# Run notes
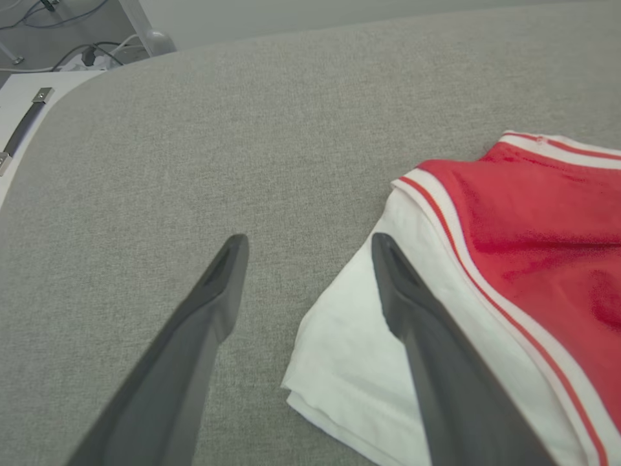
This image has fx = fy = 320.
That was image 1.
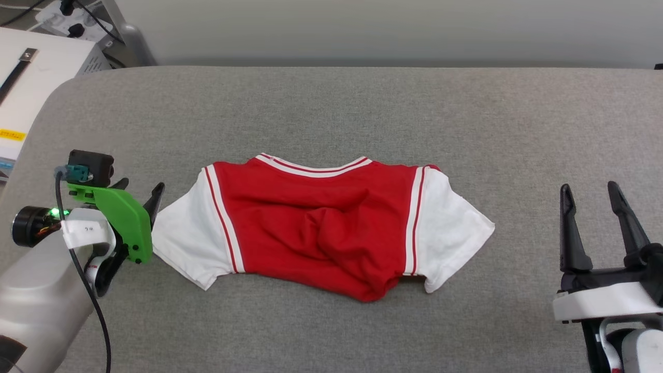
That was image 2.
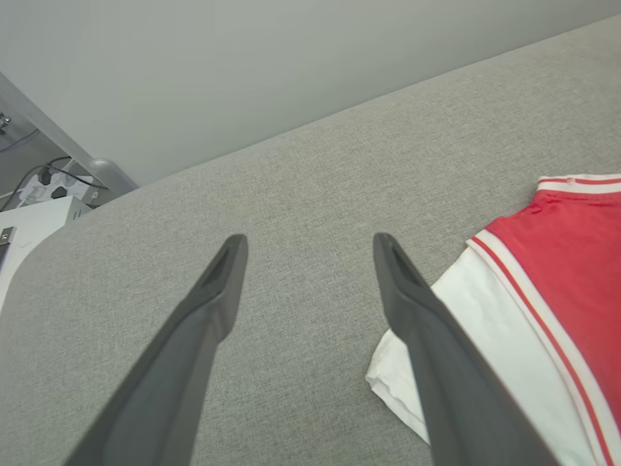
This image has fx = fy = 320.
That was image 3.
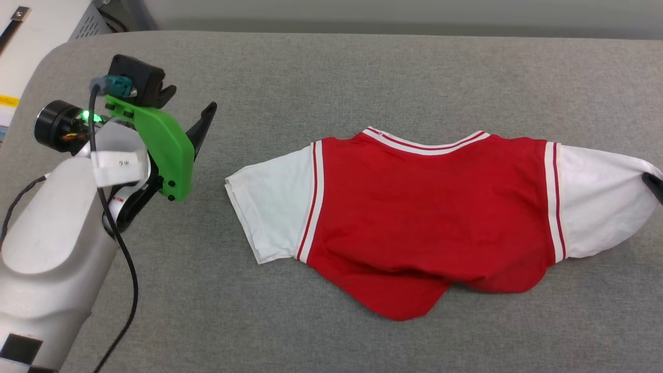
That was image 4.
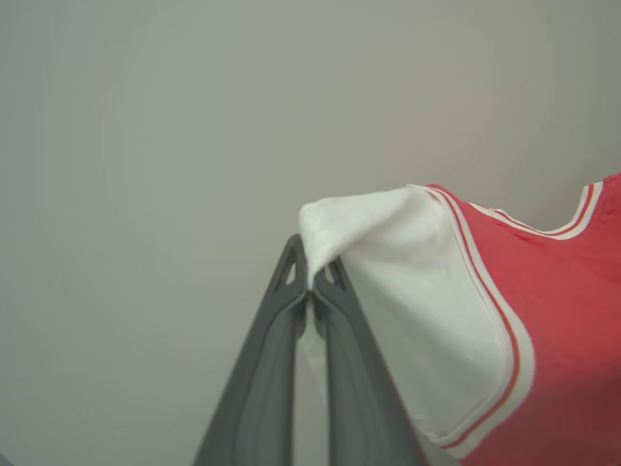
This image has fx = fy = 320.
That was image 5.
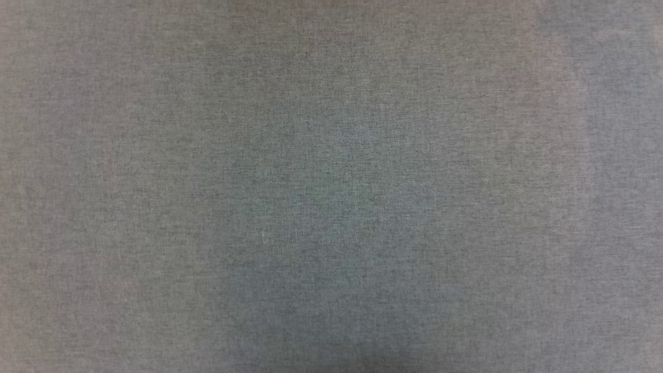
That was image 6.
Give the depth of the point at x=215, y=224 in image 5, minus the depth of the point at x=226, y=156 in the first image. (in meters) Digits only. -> 0.106
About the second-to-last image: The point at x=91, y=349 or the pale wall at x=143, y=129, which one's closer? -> pale wall at x=143, y=129
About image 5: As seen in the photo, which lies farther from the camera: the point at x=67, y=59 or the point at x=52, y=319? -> point at x=52, y=319
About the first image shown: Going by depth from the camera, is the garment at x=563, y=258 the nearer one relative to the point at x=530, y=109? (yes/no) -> yes
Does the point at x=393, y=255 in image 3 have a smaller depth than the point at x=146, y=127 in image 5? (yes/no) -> yes
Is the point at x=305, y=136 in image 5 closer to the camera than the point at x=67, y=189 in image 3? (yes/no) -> yes
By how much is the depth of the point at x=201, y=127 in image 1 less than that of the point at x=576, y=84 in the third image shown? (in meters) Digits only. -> 0.081
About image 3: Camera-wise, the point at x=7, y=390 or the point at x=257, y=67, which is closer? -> point at x=7, y=390
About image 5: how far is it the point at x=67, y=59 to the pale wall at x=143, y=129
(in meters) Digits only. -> 0.090
